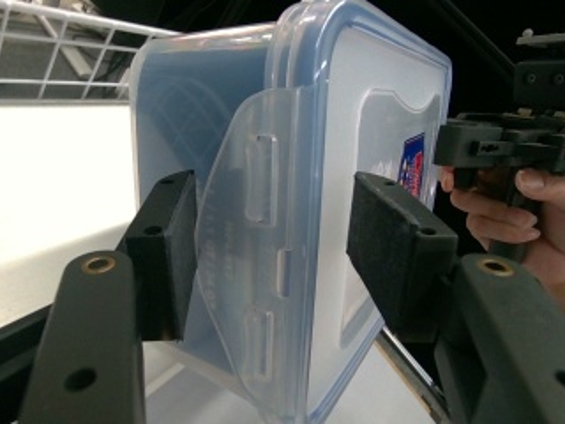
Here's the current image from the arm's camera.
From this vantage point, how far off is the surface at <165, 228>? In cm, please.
7.9 centimeters

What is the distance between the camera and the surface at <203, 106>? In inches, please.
5.0 inches

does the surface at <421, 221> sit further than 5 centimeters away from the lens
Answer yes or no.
yes

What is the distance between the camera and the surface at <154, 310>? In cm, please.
8.1 centimeters

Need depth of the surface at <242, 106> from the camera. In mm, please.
109 millimeters

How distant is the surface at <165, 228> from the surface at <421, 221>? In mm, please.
55 millimeters

